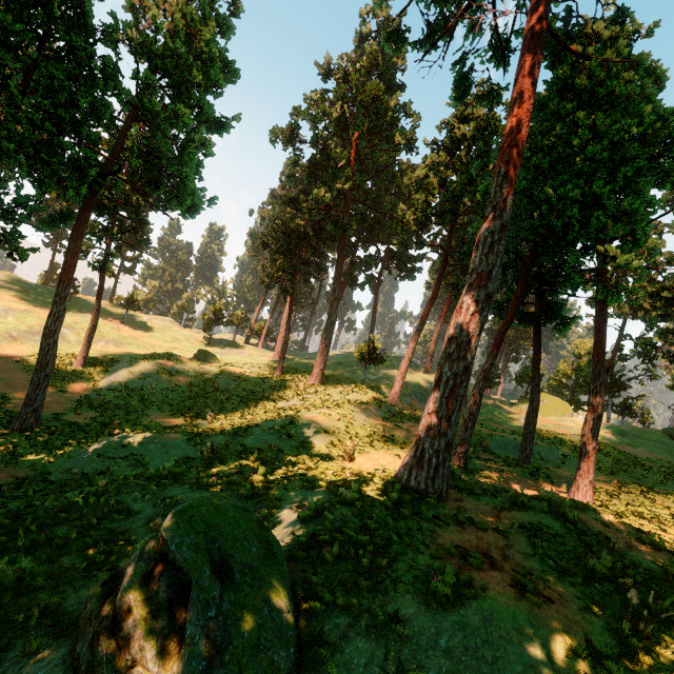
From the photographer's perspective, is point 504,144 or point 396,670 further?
point 504,144

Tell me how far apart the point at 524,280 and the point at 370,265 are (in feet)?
107

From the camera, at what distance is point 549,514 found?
33.0 ft

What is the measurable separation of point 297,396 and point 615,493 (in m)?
21.1

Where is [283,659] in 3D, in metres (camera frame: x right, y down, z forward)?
(-0.80, 4.85, 5.06)

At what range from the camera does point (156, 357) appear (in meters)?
31.7

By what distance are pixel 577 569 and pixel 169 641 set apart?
8.28 meters

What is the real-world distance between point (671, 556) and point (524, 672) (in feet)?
23.8

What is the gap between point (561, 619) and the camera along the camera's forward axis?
6035mm

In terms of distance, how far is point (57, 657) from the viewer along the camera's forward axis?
196 inches

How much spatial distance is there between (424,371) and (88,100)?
4975 cm

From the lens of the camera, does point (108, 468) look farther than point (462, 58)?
No

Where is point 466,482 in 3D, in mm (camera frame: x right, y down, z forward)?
(4701, 5315, 12281)

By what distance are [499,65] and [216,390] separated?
96.9ft

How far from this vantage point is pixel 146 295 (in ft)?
246

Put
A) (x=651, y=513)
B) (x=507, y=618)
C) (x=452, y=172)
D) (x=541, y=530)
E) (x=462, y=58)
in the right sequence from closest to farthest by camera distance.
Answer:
(x=507, y=618)
(x=541, y=530)
(x=651, y=513)
(x=462, y=58)
(x=452, y=172)

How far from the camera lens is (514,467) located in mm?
18250

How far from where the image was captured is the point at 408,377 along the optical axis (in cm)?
4403

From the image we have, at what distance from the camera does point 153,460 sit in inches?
573

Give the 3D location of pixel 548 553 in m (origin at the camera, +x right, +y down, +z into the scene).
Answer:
(5.06, 5.18, 8.07)

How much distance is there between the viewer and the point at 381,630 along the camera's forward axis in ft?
18.6

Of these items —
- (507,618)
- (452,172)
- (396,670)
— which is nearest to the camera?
(396,670)

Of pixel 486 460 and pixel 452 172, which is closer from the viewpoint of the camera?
pixel 486 460
